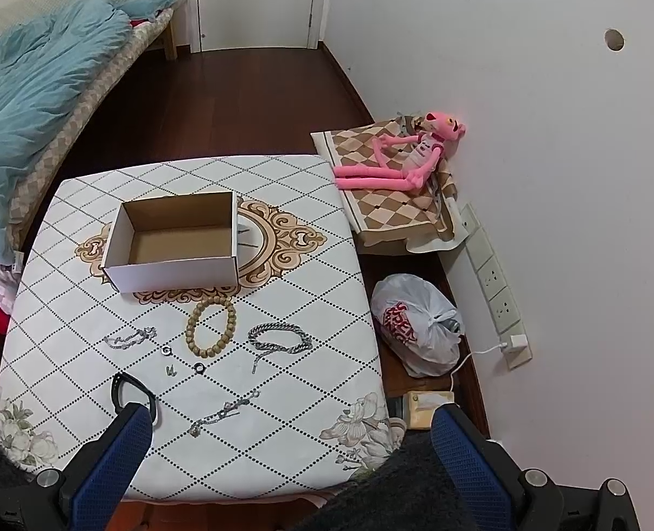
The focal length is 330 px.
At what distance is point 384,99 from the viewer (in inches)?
51.11

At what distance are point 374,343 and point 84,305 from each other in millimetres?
417

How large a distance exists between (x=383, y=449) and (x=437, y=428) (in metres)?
0.304

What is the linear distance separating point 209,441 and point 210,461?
0.025 metres

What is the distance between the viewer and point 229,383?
370 mm

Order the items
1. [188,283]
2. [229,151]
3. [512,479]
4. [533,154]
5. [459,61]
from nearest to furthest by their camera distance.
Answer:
[512,479] < [188,283] < [533,154] < [459,61] < [229,151]

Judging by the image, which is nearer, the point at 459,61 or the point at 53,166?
the point at 53,166

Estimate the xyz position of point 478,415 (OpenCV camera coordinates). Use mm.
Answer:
(417, 385, 768)

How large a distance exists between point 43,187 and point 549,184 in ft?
3.686

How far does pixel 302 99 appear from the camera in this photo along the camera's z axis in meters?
1.639

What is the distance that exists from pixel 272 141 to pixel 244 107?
352 mm

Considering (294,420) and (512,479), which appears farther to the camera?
(294,420)

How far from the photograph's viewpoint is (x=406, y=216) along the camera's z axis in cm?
89.0

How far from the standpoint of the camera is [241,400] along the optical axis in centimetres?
36.1

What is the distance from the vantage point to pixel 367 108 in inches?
58.99

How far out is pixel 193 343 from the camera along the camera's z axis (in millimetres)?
385

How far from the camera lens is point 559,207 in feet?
1.794

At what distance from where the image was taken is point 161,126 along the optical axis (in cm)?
136.7

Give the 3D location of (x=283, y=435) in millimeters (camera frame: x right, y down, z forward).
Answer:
(-48, 195, 346)

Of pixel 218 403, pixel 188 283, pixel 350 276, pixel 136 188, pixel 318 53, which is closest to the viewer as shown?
pixel 218 403

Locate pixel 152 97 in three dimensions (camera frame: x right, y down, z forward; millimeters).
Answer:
(-941, -993, 1534)

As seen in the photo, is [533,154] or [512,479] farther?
[533,154]

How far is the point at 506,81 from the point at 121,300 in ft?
2.949
